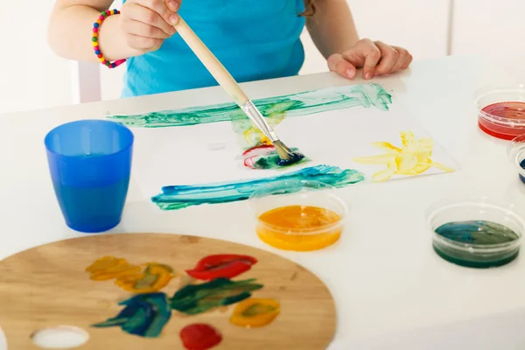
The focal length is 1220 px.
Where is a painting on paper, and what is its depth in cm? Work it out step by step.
Position in the image: (298, 123)
Edges: (136, 152), (427, 134)
Span in pixels = √((427 - 136)² + (152 - 134)²) = 292 px
True span ≈ 27.4 cm
Distance from the camera = focal length × true span / span in pixels = 1220 × 27.4 / 292 = 114.5 cm
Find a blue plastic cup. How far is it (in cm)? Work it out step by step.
Position in the image: (90, 172)
Edges: (87, 120), (94, 232)
Span in pixels = √((94 - 87)² + (232 - 120)²) = 112 px
True span ≈ 9.2 cm
Distance from the camera = focal length × true span / span in pixels = 1220 × 9.2 / 112 = 100.2 cm
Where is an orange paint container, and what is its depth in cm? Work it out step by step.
Position in the image: (298, 214)
Edges: (254, 210), (345, 219)
Span in pixels = √((345 - 254)² + (219 - 210)²) = 91 px
True span ≈ 7.6 cm
Distance from the camera = focal length × true span / span in pixels = 1220 × 7.6 / 91 = 101.9 cm
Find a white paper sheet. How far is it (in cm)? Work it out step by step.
Position in the image: (293, 130)
Edges: (136, 159), (427, 133)
Span in pixels = √((427 - 136)² + (159 - 133)²) = 292 px
True span ≈ 27.4 cm
Distance from the camera = focal length × true span / span in pixels = 1220 × 27.4 / 292 = 114.5 cm
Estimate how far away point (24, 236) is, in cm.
100.0
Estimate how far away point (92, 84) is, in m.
1.663
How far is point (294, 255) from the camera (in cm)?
97.8
